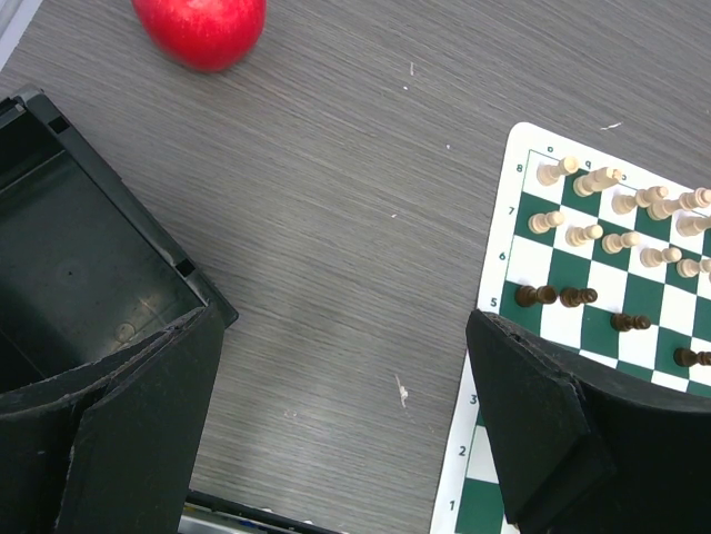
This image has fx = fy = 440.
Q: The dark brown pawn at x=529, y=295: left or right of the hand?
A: Right
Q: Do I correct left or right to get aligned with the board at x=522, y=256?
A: Right
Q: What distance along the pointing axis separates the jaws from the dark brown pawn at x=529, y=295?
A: 108 mm
